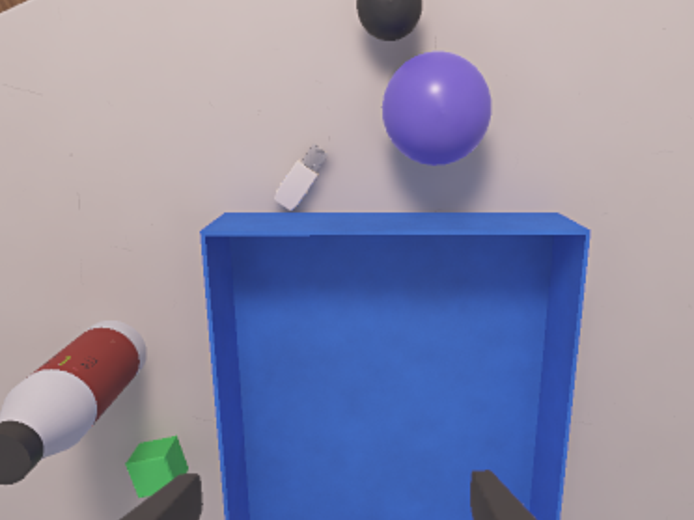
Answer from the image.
What's nearer the camera in this picture, the bin at pixel (385, 409) or the ball at pixel (437, 109)?
A) the ball B) the bin
A) the ball
How much is the distance from the block at pixel (155, 465) to the bin at pixel (385, 409)?
A) 246 mm B) 172 mm C) 501 mm D) 351 mm
B) 172 mm
Checking: how far is the plug at pixel (301, 177) from my camera right now?
A) 397 mm B) 654 mm
A) 397 mm
